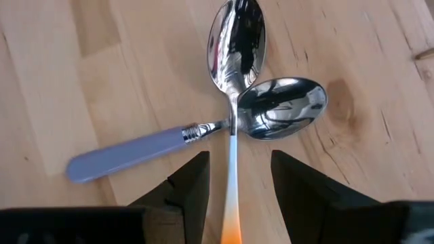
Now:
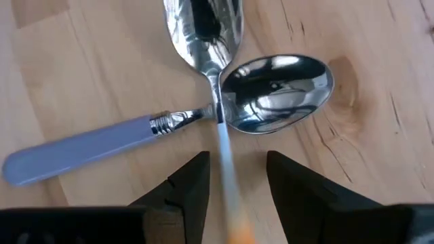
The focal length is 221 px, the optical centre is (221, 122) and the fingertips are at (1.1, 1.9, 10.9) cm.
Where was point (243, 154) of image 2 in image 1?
[257, 158]
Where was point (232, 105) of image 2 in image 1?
[247, 116]
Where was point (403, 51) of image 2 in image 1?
[390, 75]
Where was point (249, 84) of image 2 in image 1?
[260, 100]
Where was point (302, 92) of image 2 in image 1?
[299, 107]
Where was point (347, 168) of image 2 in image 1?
[346, 173]
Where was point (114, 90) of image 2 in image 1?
[154, 107]
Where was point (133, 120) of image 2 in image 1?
[168, 130]
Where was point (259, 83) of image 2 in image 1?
[267, 99]
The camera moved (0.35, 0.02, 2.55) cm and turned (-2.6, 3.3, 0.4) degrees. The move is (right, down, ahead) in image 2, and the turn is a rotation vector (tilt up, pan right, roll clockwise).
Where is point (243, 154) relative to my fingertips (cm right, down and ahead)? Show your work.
In image 1: (257, 158)
Lens distortion: small
Without the rotation = (257, 158) rotated by (2.6, -3.3, -0.4) degrees = (244, 147)
Parallax in y = 147 − 154 = -7 px, too small to triangulate
Estimated depth ≈ 10.8 cm
Right of the camera = (x − centre x) × depth ÷ focal length = (243 − 221) × 10.8 ÷ 221 = 1.1 cm
Down from the camera = (y − centre y) × depth ÷ focal length = (154 − 122) × 10.8 ÷ 221 = 1.6 cm
From the fingertips = (right, down, depth) − fingertips = (1.1, 1.6, 10.8) − (1.1, 1.9, 10.9) = (0.0, -0.3, -0.1) cm
Between the fingers? yes
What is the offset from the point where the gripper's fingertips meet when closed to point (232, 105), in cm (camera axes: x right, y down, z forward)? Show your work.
In image 1: (247, 116)
Lens distortion: small
Without the rotation = (247, 116) rotated by (2.6, -3.3, -0.4) degrees = (234, 106)
Parallax in x = 234 − 232 = 2 px, too small to triangulate
Estimated depth ≈ 10.2 cm
Right of the camera = (x − centre x) × depth ÷ focal length = (232 − 221) × 10.2 ÷ 221 = 0.5 cm
Down from the camera = (y − centre y) × depth ÷ focal length = (105 − 122) × 10.2 ÷ 221 = -0.8 cm
From the fingertips = (right, down, depth) − fingertips = (0.5, -0.8, 10.2) − (1.1, 1.9, 10.9) = (-0.6, -2.7, -0.7) cm
Between the fingers? no
